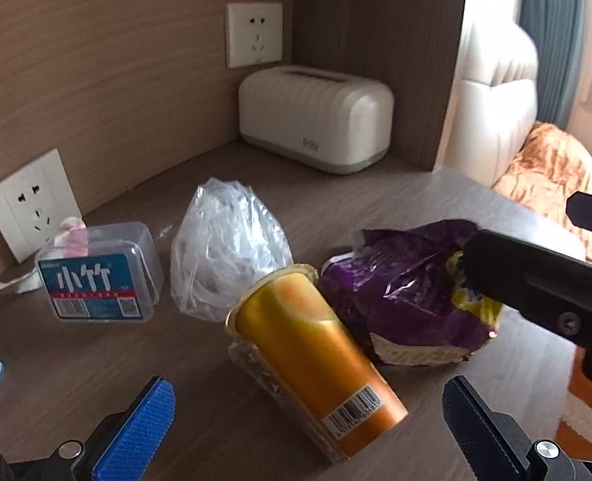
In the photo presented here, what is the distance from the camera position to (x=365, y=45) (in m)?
0.34

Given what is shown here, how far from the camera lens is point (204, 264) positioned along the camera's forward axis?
20.0 cm

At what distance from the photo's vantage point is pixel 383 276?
6.70 inches

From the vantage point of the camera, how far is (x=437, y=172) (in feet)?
1.21

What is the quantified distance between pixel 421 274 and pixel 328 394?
7.9 cm

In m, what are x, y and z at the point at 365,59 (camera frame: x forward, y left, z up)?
(0.354, -0.081, 0.224)

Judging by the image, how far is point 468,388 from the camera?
0.278ft

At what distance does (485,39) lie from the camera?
1.607ft

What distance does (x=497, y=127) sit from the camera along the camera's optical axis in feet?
2.17

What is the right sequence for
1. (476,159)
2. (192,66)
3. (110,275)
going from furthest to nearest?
(476,159) → (192,66) → (110,275)

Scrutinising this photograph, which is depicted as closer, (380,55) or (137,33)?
(137,33)

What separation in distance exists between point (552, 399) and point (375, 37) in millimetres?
393

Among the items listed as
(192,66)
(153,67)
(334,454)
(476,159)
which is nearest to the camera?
(334,454)

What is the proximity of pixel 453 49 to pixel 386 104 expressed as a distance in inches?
3.96

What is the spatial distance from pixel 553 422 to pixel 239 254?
23.0 centimetres

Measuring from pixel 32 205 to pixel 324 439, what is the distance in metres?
0.31

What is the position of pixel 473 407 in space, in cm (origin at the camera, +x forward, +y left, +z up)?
(7.7, -5.2, -4.7)

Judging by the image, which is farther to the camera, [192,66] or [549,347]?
[192,66]

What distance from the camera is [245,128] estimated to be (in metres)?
0.39

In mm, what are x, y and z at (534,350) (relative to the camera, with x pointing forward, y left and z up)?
(179, -169, -71)

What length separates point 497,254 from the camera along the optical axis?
7.9cm

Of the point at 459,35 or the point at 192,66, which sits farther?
the point at 192,66

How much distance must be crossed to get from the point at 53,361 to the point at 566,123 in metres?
2.46
